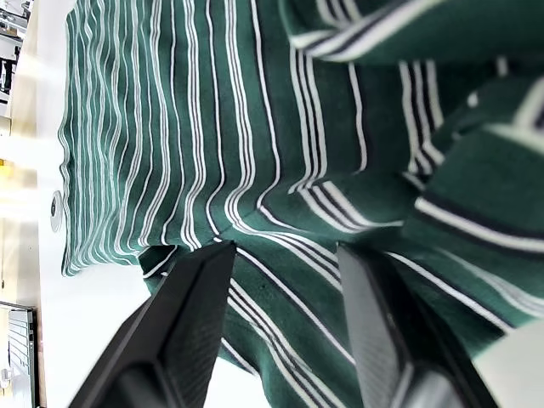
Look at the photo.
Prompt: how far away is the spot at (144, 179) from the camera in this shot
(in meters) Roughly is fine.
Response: about 0.19 m

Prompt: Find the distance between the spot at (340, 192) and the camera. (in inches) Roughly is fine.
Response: about 4 in

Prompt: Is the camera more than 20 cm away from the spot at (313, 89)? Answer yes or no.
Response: no

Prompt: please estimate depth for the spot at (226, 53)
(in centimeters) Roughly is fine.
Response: about 14 cm

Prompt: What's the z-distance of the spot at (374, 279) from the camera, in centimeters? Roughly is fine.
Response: about 7 cm

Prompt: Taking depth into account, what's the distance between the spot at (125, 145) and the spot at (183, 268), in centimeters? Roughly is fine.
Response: about 18 cm

